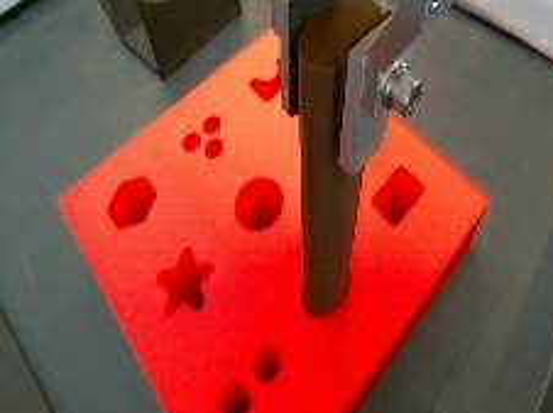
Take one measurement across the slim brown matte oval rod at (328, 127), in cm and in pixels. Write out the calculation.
Real size ~ 14.6 cm
Edge pixels: (307, 308), (343, 0)
Size in pixels = sqrt((343 - 307)**2 + (308 - 0)**2) = 310 px
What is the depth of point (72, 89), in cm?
41.7
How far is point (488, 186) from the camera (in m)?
0.340
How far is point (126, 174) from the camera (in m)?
0.296
